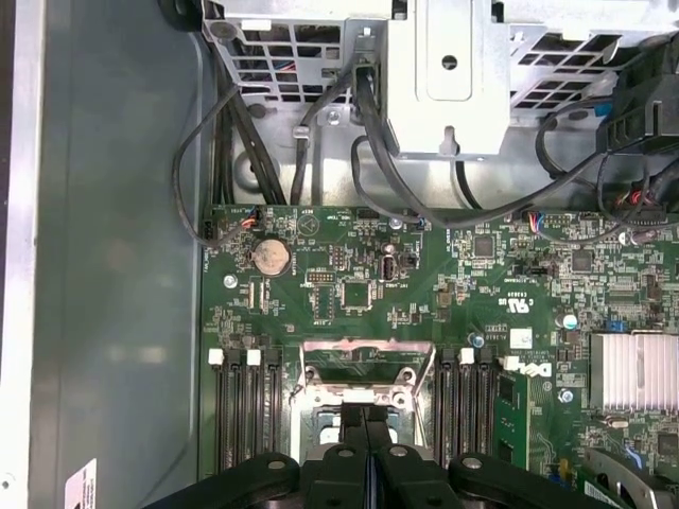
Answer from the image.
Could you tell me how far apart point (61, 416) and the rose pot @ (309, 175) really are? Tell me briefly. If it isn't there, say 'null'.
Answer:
null
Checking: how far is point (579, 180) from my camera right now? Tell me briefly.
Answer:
Roughly 239 millimetres.
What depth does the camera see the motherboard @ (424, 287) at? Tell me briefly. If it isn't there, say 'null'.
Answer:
I'd say 243 millimetres.
